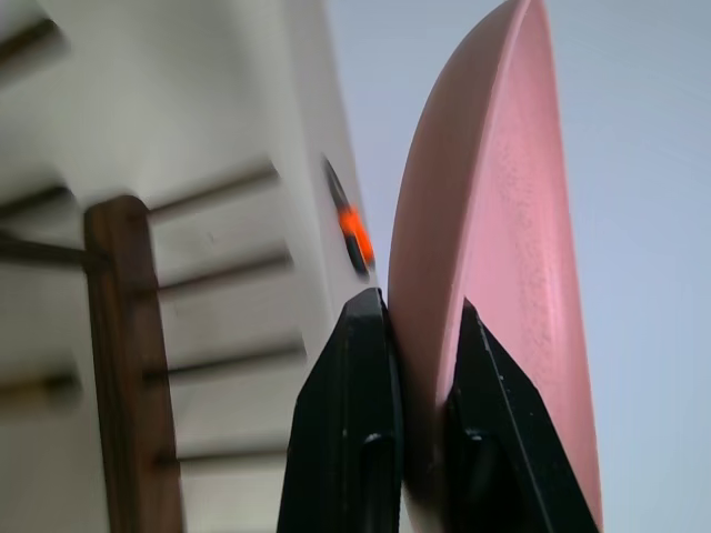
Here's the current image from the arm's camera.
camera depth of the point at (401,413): 2.5 inches
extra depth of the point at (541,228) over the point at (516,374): 5.3 inches
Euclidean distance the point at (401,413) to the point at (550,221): 6.7 inches
